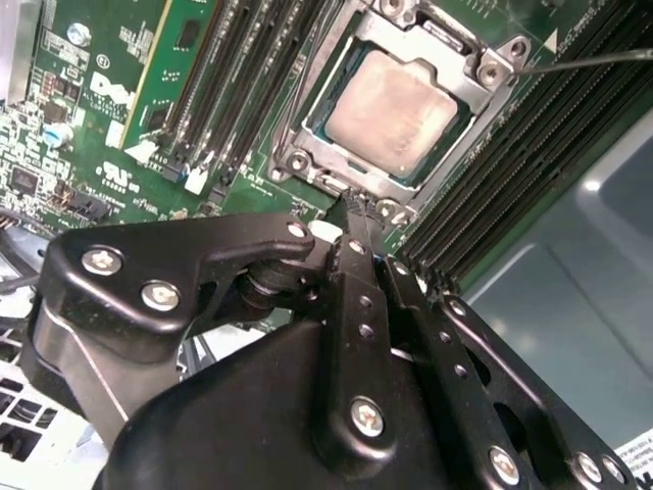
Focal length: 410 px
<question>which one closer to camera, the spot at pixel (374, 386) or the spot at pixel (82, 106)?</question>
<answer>Between the spot at pixel (82, 106) and the spot at pixel (374, 386), the nearer to the camera turns out to be the spot at pixel (374, 386).</answer>
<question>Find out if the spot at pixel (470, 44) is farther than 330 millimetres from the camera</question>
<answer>No</answer>
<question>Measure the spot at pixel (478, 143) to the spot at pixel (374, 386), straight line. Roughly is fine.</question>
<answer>A straight line from the spot at pixel (478, 143) to the spot at pixel (374, 386) would be 138 millimetres long.</answer>
